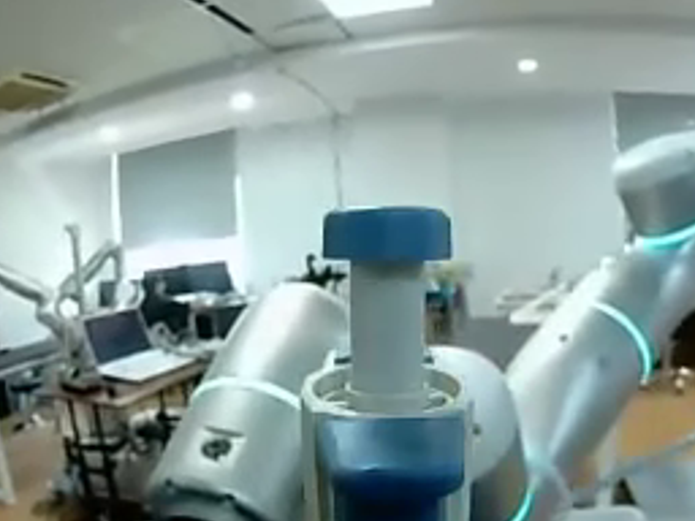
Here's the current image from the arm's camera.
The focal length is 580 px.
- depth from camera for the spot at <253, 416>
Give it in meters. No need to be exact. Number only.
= 0.31
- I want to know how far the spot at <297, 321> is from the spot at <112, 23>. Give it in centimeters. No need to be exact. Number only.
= 329
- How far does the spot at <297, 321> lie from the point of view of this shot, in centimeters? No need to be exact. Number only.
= 39
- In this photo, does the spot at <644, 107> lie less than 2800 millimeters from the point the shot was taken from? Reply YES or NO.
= NO
